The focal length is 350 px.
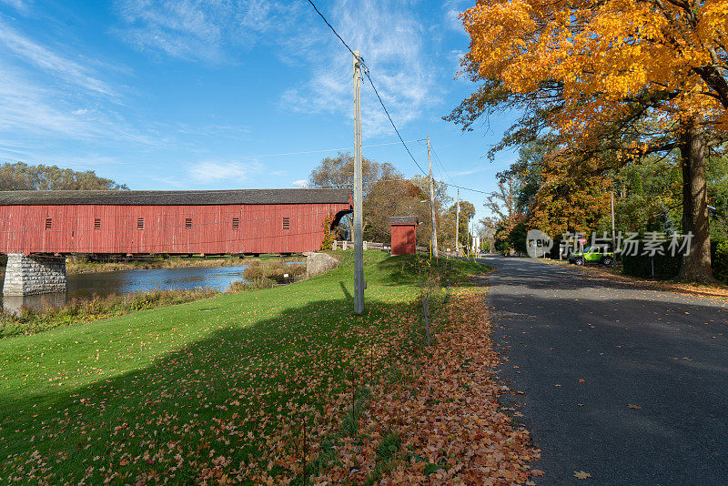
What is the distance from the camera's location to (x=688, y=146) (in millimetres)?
16234

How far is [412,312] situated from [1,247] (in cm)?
3785

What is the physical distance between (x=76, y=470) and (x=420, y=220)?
4579 cm

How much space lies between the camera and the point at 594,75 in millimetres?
10484

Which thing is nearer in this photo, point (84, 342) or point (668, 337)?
point (668, 337)

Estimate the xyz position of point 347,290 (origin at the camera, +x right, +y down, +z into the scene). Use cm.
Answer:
(-91, 259, 1920)

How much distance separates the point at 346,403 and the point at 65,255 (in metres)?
35.8

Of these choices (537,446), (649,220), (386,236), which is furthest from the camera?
(386,236)

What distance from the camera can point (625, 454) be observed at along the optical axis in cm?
376

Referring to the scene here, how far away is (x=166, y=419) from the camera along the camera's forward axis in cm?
605

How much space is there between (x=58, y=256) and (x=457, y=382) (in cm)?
3758

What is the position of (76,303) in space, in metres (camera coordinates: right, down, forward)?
(-17.54, 3.70, 21.66)

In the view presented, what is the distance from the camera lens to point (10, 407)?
717 cm

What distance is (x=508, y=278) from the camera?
21.6m

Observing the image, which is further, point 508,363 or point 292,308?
point 292,308

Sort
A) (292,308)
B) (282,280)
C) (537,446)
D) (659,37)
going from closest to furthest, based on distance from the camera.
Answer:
1. (537,446)
2. (659,37)
3. (292,308)
4. (282,280)

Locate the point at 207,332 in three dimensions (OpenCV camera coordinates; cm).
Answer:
(-531, 305, 1207)

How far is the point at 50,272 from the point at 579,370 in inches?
1768

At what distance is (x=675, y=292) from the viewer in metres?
14.5

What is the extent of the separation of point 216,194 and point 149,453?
28.4 meters

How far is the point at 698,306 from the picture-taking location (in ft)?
37.1

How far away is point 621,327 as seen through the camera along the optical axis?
8953mm

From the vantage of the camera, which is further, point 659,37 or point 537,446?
point 659,37
